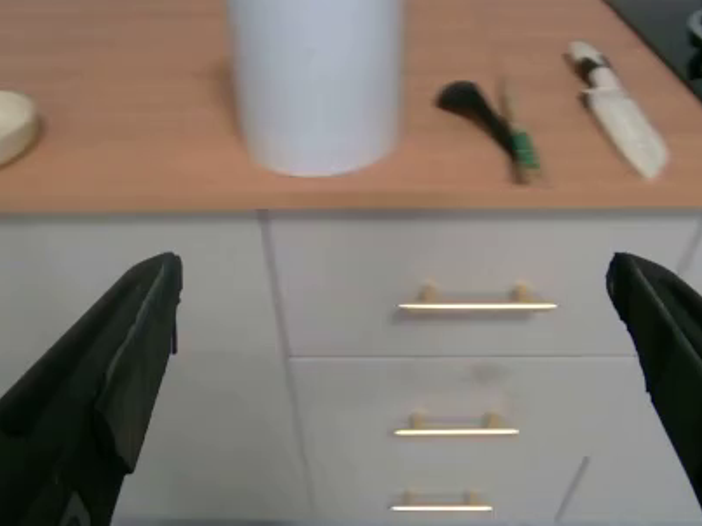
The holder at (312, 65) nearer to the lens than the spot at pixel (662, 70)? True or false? True.
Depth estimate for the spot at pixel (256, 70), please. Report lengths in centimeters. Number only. 41.5
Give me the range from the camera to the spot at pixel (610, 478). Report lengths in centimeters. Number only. 77.0
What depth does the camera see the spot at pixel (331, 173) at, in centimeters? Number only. 45.5
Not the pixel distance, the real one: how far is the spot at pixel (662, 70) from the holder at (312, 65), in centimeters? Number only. 40.2
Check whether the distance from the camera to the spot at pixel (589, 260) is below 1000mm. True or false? True.
